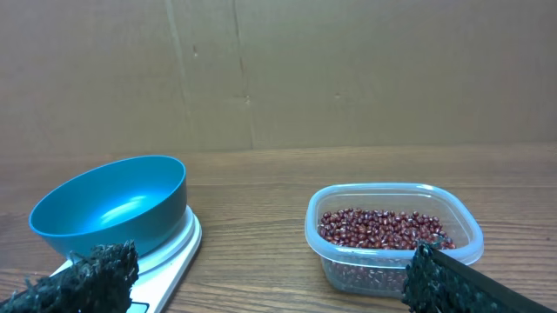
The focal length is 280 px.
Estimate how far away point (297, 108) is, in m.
0.603
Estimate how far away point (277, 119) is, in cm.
61.9
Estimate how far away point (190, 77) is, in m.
0.613
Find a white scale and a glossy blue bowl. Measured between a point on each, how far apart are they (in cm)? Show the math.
White scale: at (163, 264), depth ≈ 31.7 cm
Glossy blue bowl: at (118, 204), depth ≈ 39.6 cm
Difference in the image plane ≈ 10.9 cm
Depth difference = 39.6 − 31.7 = 7.9 cm
Straight-line distance = √(difference in the image plane² + depth difference²) = √(10.9² + 7.9²) = 13.5 cm
